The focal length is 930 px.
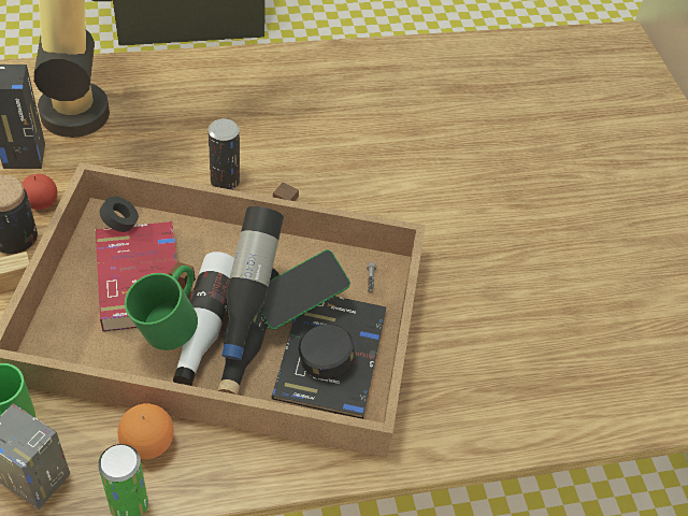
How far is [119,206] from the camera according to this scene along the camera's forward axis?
1.563 metres

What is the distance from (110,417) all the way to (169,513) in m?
0.179

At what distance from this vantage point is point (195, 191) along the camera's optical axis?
5.204 ft

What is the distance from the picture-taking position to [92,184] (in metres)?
1.617

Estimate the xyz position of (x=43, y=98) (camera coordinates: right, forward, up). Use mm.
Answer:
(-562, 1749, 299)

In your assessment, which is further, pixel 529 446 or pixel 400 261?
pixel 400 261

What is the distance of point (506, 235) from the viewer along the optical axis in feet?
5.483

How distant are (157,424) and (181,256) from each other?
14.19 inches

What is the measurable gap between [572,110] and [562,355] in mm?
607

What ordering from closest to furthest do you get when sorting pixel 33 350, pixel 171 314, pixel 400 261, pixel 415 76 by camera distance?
pixel 171 314, pixel 33 350, pixel 400 261, pixel 415 76

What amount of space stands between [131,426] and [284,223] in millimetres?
467

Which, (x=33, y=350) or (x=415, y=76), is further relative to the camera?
(x=415, y=76)

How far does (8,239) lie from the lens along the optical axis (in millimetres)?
1523

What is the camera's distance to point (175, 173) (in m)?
1.703

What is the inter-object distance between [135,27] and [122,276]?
1.511 m

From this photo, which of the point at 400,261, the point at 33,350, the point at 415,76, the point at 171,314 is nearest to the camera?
the point at 171,314

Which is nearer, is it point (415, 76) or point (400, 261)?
point (400, 261)

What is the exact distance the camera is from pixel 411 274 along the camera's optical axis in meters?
1.502

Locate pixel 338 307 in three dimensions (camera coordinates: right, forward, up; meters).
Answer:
(-0.010, 1.525, -0.082)

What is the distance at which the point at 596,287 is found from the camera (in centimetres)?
161.3

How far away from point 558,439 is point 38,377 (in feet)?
2.569

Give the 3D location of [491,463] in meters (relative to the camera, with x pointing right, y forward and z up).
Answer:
(0.219, 1.385, -0.305)

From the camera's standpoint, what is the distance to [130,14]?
276.3cm
